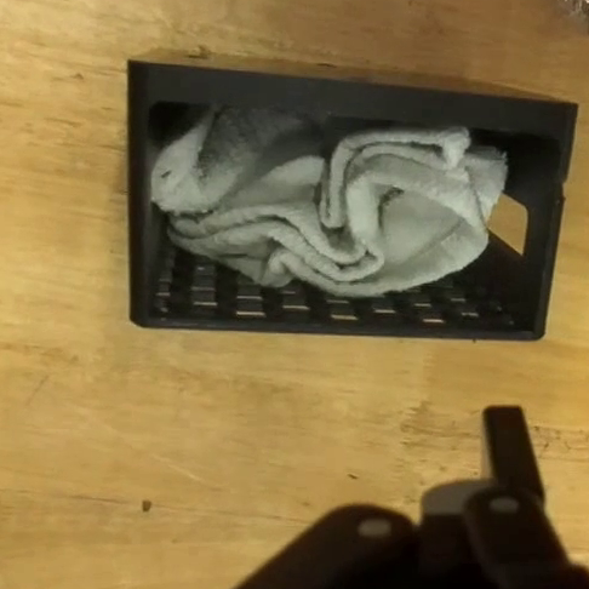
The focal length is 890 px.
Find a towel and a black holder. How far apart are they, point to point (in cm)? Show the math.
Towel: at (359, 223), depth ≈ 30.1 cm
Black holder: at (489, 302), depth ≈ 32.2 cm
Offset in the image plane ≈ 5.2 cm
Depth offset = 32.2 - 30.1 = 2.1 cm
Distance = √(offset in the image plane² + depth offset²) = √(5.2² + 2.1²) = 5.6 cm
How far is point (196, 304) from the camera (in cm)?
29.1
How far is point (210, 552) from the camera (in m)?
0.449
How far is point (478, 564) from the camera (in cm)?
11.2
